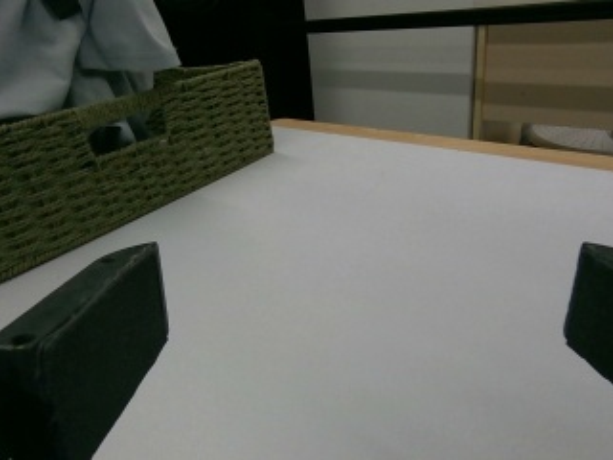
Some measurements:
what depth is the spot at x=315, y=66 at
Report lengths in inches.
71.5
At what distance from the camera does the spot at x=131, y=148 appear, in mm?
425
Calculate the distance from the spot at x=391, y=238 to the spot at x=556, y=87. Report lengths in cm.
129.5
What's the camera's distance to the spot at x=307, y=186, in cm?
45.8
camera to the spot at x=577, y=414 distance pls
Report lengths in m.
0.186
